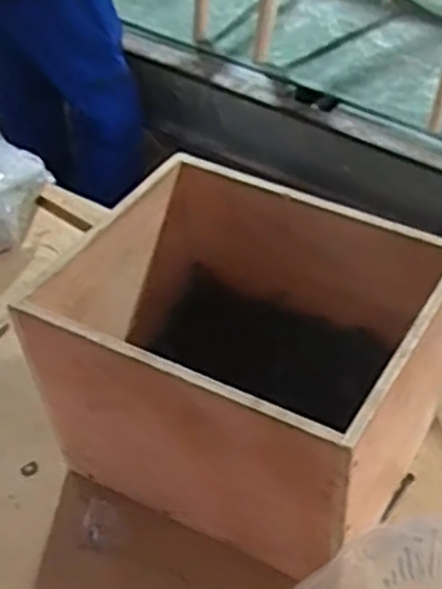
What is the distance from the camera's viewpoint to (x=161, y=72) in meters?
1.734

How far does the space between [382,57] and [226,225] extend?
1.029 m

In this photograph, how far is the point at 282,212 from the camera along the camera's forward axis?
800 mm

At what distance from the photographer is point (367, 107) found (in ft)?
5.153

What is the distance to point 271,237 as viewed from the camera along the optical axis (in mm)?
815

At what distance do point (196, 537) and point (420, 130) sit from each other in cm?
102.1

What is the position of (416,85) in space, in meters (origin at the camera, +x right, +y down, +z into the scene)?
(0.402, -0.422, 1.635)

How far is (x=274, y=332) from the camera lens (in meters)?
0.858

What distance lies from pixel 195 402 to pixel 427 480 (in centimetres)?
31.0

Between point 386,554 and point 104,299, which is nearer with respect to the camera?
point 386,554

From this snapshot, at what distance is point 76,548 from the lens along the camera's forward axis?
2.574 ft

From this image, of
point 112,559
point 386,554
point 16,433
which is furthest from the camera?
point 16,433

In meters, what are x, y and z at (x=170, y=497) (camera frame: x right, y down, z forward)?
(-0.049, 0.200, 0.766)

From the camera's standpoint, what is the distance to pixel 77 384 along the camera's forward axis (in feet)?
2.352

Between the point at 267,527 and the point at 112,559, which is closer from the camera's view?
the point at 267,527

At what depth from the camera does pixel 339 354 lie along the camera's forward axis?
0.813m

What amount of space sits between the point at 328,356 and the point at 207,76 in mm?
1079

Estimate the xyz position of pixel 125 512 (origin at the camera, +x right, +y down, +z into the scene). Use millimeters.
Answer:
(-99, 226, 805)

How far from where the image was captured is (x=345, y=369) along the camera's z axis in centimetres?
80.9

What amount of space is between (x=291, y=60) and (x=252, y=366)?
102.8cm

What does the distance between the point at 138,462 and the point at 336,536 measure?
0.218 meters

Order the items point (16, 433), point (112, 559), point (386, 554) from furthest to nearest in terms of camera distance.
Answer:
point (16, 433) → point (112, 559) → point (386, 554)

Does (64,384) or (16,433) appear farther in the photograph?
(16,433)
